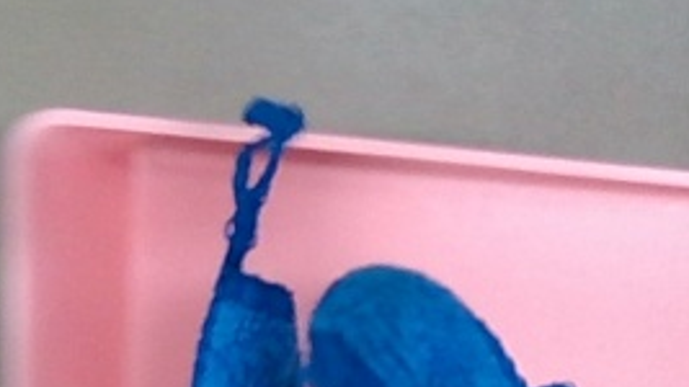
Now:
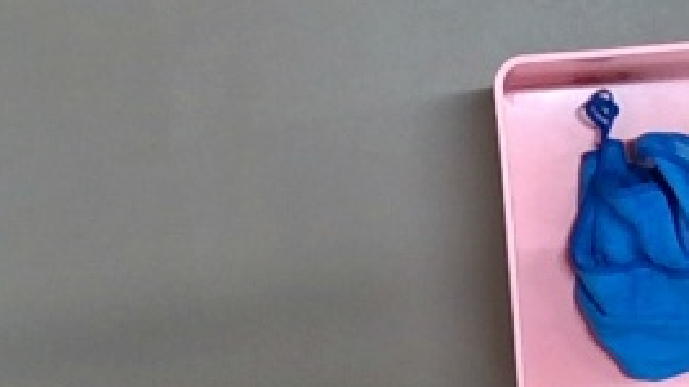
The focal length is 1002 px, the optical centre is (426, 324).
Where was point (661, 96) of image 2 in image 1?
[409, 198]
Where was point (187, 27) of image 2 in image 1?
out of view
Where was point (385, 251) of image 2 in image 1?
out of view
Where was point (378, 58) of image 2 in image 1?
out of view
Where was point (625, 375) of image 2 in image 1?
out of view
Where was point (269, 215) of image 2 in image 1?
out of view
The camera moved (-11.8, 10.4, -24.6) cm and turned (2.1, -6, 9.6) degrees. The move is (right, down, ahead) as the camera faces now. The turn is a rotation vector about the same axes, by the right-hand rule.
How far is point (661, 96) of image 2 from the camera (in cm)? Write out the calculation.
In image 1: (409, 198)
Lens distortion: small
With the camera's turn undone = (409, 198) rotated by (-2.1, 6, -9.6) degrees = (496, 231)
Shift in x = 496 - 661 = -165 px
Pixels from centre = 496 - 426 = 70 px
Depth = (focal length × move right - pixels from centre × move ahead) / shift = (1002 × (-11.8) - 70 × (-24.6)) / (-165) = (-11823.6 - (-1722)) / (-165) = -10101.6 / (-165) = 61.2 cm
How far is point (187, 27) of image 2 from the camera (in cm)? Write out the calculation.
In image 1: out of view, so can't triangulate
Depth ≈ 59.8 cm
